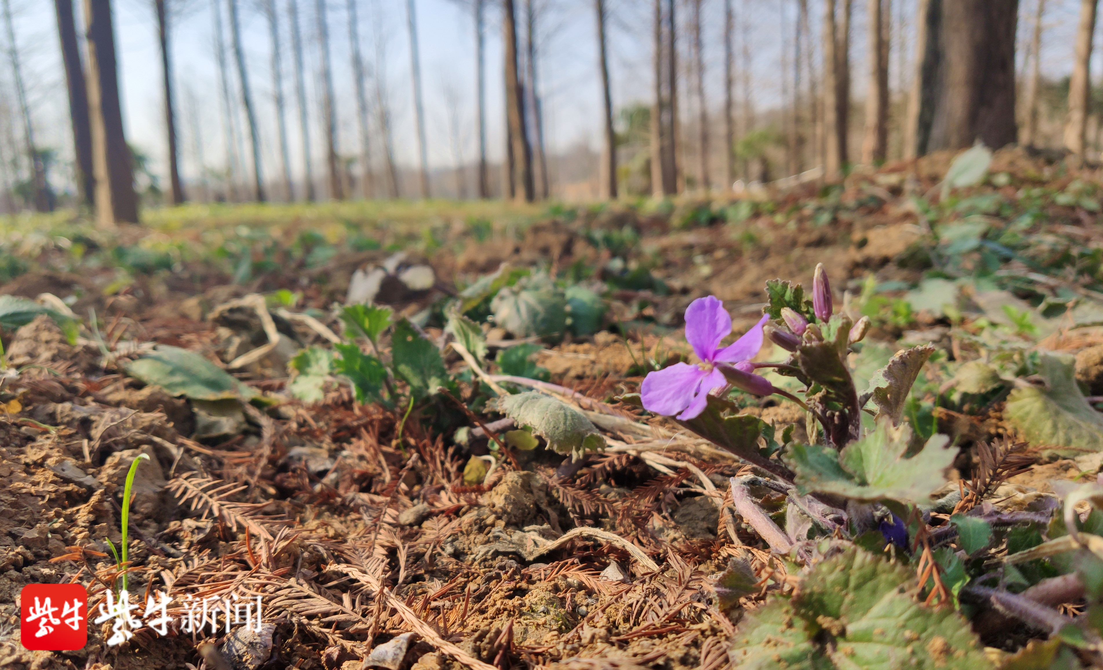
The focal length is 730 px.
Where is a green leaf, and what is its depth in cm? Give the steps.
Pixel: (874, 467)
Endpoints: (794, 469), (951, 463)
Apparent size = √((951 − 794)² + (469 − 463)²) = 157 px
Physical size ≈ 3.5 cm
Distance from the camera = focal length × physical size / apparent size = 730 × 3.5 / 157 = 16.3 cm
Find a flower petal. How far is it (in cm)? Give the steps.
Pixel: (707, 326)
Endpoints: (704, 360), (709, 296)
Apparent size = √((709 − 704)² + (360 − 296)²) = 64 px
Physical size ≈ 1.5 cm
Distance from the camera = focal length × physical size / apparent size = 730 × 1.5 / 64 = 17.1 cm
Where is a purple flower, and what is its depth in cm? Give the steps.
Pixel: (704, 375)
Endpoints: (658, 413), (763, 316)
Apparent size = √((763 − 658)² + (413 − 316)²) = 143 px
Physical size ≈ 3.4 cm
Distance from the camera = focal length × physical size / apparent size = 730 × 3.4 / 143 = 17.4 cm
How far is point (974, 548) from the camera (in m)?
0.184
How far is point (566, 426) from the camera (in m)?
0.241
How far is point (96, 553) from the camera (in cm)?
22.7
